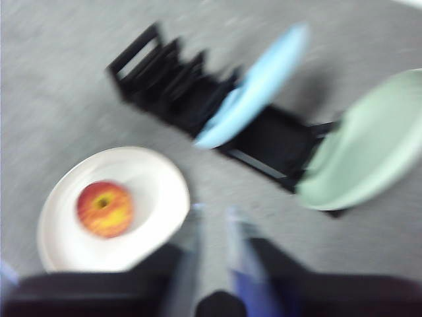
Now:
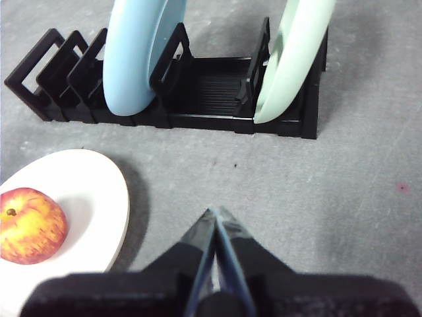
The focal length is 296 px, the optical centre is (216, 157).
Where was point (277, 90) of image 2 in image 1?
[330, 207]
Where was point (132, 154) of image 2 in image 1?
[193, 169]
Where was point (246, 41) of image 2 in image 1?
[313, 100]
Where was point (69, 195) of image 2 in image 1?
[137, 185]
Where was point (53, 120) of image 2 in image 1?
[133, 103]
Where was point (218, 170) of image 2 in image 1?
[256, 214]
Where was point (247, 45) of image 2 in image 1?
[313, 104]
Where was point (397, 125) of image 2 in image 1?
[399, 235]
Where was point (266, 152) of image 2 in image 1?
[297, 214]
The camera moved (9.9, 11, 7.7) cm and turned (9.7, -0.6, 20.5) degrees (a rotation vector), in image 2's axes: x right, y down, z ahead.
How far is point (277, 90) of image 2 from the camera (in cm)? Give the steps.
In image 1: (330, 207)
Lens distortion: small
With the camera's turn undone = (330, 207) rotated by (-9.7, 0.6, -20.5) degrees = (357, 214)
Parallax in y = 214 − 90 = 124 px
Pixels from centre = 214 − 157 = 57 px
Depth = (focal length × move down − pixels from centre × move ahead) / parallax = (296 × 11 − 57 × 7.7) / 124 = (3256 − 438.9) / 124 = 2817.1 / 124 = 22.7 cm
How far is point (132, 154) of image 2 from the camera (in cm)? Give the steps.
In image 1: (193, 169)
Lens distortion: small
With the camera's turn undone = (193, 169) rotated by (-9.7, 0.6, -20.5) degrees = (210, 226)
Parallax in x = 210 − 132 = 78 px
Pixels from centre = 210 − 216 = -6 px
Depth = (focal length × move right − pixels from centre × move ahead) / parallax = (296 × 9.9 − (-6) × 7.7) / 78 = (2930.4 − (-46.2)) / 78 = 2976.6 / 78 = 38.2 cm
